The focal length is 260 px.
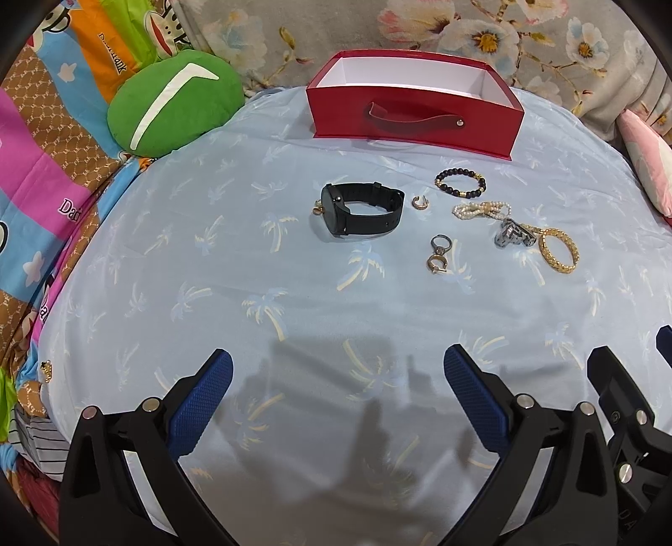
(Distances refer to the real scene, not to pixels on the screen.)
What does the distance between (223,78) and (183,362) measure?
660 millimetres

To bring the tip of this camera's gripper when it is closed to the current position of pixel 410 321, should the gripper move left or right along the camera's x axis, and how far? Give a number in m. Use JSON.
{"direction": "right", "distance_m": 0.058}

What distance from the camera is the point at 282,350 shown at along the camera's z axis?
19.1 centimetres

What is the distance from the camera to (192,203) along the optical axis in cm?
32.1

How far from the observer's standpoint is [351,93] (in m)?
0.303

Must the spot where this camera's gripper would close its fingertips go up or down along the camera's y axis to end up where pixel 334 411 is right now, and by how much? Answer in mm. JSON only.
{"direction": "down", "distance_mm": 61}

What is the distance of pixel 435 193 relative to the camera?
273mm

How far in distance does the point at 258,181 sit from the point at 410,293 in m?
0.249

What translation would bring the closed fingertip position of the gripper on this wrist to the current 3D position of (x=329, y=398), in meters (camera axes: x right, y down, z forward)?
(-0.004, 0.054, 0.036)

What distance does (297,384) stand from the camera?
175 millimetres

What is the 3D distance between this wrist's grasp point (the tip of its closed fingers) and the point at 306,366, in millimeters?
65

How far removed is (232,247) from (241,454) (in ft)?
0.655

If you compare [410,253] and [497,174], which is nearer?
[410,253]

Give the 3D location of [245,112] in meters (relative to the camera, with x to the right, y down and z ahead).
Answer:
(-0.215, -0.382, 0.504)

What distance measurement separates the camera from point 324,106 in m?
0.332

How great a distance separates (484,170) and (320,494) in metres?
0.401

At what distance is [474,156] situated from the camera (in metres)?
0.318

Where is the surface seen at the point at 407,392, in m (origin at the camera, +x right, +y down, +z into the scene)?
(0.050, 0.084, 0.163)

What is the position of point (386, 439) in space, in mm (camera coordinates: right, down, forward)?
(34, 112, 146)

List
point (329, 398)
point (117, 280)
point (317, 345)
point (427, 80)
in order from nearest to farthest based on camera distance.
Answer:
point (329, 398) < point (317, 345) < point (117, 280) < point (427, 80)

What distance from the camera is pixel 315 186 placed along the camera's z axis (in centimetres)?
30.2

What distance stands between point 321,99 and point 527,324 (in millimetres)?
382

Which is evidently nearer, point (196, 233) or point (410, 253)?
point (410, 253)

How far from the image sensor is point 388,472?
0.132m

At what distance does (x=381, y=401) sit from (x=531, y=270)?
18.9 centimetres

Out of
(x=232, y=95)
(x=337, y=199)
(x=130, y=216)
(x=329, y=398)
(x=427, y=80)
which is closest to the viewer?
(x=329, y=398)

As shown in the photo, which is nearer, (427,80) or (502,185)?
(502,185)
